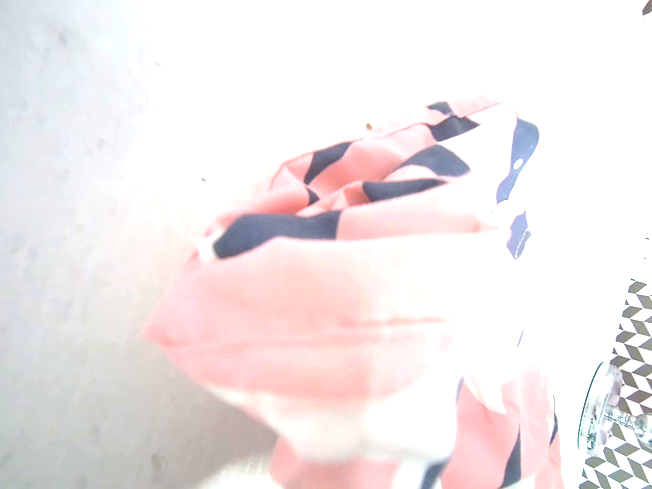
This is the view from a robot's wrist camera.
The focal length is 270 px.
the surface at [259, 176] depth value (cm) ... 8.4
